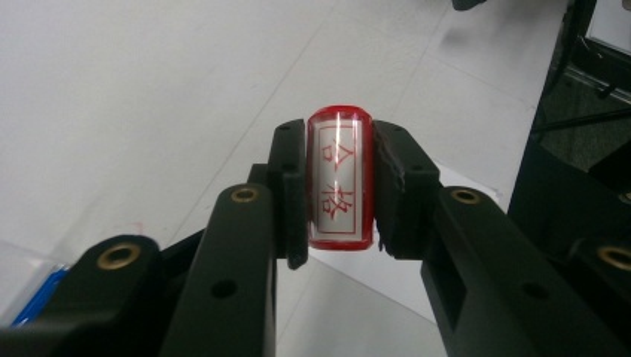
Q: What's the depth to point (398, 46)? A rough figure will do.
A: 28 centimeters
Q: Tell me how far into the scene the red stamp seen at (340, 179) sits, measured from the camera. A rough figure will do.
A: 10 centimeters
Q: What's the depth to point (158, 109)? A rough figure will do.
A: 24 centimeters
Q: Estimate depth: point (412, 192). A rough figure will do.
A: 8 centimeters
Q: Between point (616, 142) and point (500, 173), which is at greater depth?
A: point (616, 142)
Q: How far does the camera sit from point (594, 256)? A rough figure will do.
A: 6 centimeters
